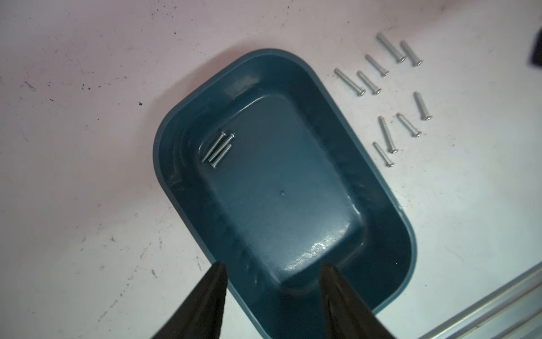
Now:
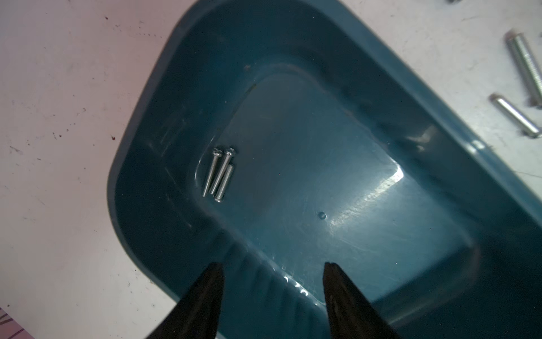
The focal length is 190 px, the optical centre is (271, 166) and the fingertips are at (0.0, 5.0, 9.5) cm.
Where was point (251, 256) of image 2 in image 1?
[225, 216]
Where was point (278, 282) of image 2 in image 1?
[241, 241]
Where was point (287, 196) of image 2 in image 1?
[262, 175]
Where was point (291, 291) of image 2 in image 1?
[249, 250]
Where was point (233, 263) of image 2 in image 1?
[211, 214]
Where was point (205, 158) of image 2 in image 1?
[213, 134]
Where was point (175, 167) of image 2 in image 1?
[190, 136]
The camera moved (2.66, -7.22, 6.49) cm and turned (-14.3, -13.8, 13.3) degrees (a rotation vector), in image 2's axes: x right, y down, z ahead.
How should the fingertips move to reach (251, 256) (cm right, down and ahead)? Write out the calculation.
Same point in image 1: (225, 216)
Lens distortion: small
Corrected for the turn = (225, 216) rotated by (14.3, 13.8, -13.3) degrees = (279, 171)
Disparity in y = 171 - 256 = -85 px
Pixels from centre = 171 - 166 = 5 px
Depth = (focal length * move down - pixels from centre * move ahead) / disparity = (190 * (-7.22) - 5 * 6.49) / (-85) = (-1371.8 - 32.45) / (-85) = -1404.25 / (-85) = 16.5 cm
Right of the camera ~ -1.8 cm
Down from the camera ~ 7.4 cm
From the fingertips = (right, down, depth) - fingertips = (-1.8, 7.4, 16.5) - (0.0, 5.0, 9.5) = (-1.8, 2.4, 7.0) cm
Is that point where the fingertips would close? no
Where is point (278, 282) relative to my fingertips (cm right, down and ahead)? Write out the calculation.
Same point in image 1: (241, 241)
Lens distortion: small
Corrected for the turn = (241, 241) rotated by (14.3, 13.8, -13.3) degrees = (299, 190)
Disparity in y = 190 - 282 = -92 px
Pixels from centre = 190 - 166 = 24 px
Depth = (focal length * move down - pixels from centre * move ahead) / disparity = (190 * (-7.22) - 24 * 6.49) / (-92) = (-1371.8 - 155.76) / (-92) = -1527.56 / (-92) = 16.6 cm
Right of the camera ~ 0.6 cm
Down from the camera ~ 9.6 cm
From the fingertips = (right, down, depth) - fingertips = (0.6, 9.6, 16.6) - (0.0, 5.0, 9.5) = (0.6, 4.6, 7.1) cm
Is that point where the fingertips would close? no
